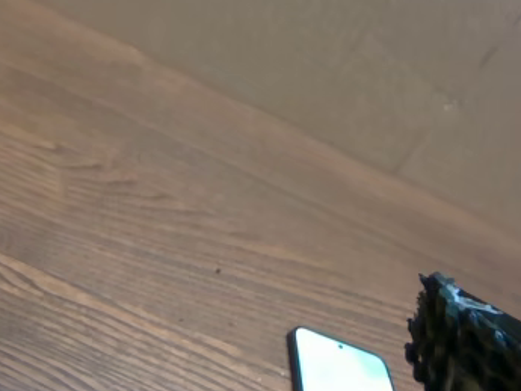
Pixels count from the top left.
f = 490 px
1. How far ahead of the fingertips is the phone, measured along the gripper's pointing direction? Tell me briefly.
I'd say 0.147 metres.
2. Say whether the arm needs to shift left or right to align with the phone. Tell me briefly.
Easy: right.
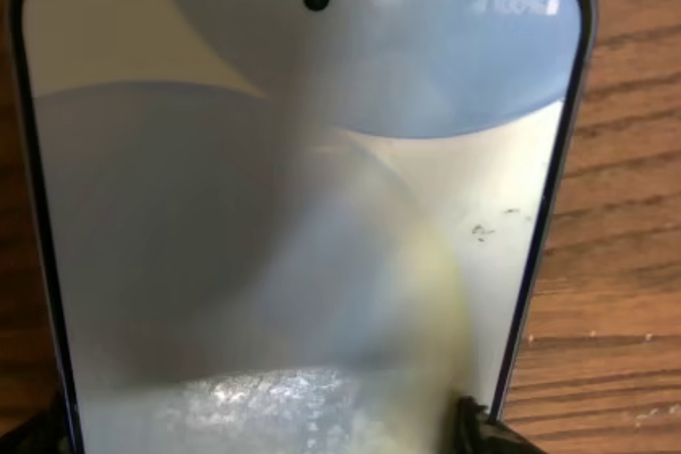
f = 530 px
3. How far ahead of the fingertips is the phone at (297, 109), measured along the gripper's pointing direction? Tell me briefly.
I'd say 0.005 metres.
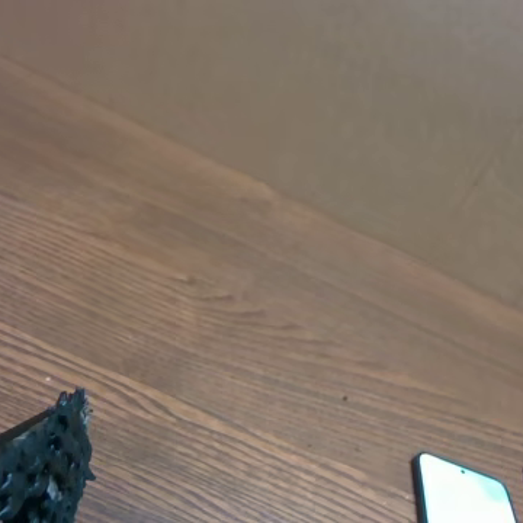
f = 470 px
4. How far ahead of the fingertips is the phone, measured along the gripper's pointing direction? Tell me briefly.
I'd say 0.147 metres.
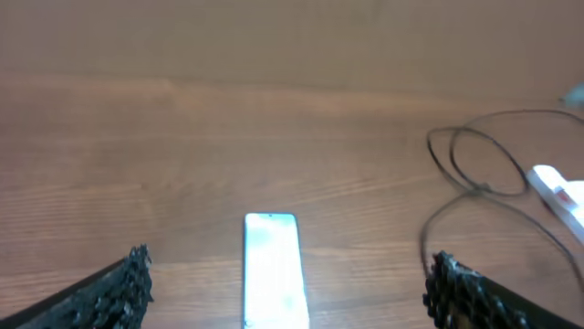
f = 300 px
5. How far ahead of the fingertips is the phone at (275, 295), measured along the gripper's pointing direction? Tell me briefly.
I'd say 0.185 metres.
